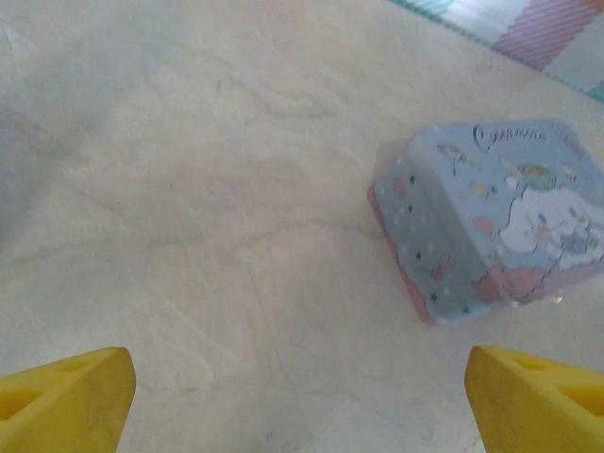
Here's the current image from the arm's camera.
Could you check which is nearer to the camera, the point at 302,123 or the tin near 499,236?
The tin near 499,236.
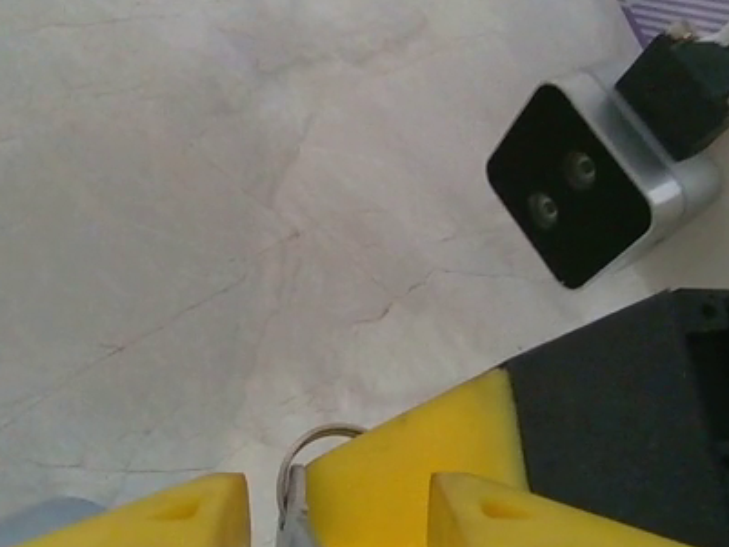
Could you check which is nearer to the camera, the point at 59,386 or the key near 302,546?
The key near 302,546.
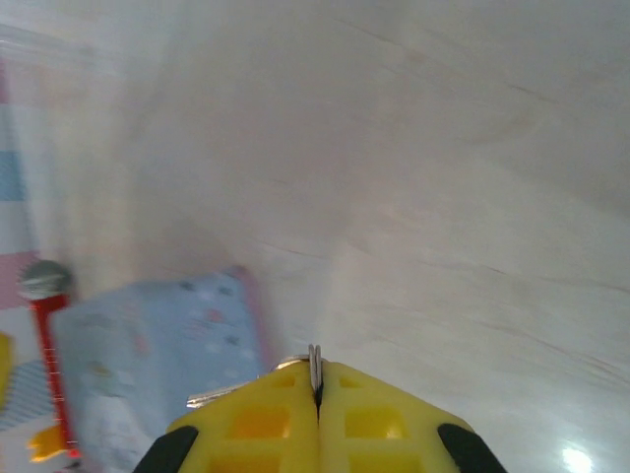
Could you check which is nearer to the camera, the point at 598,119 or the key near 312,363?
The key near 312,363.
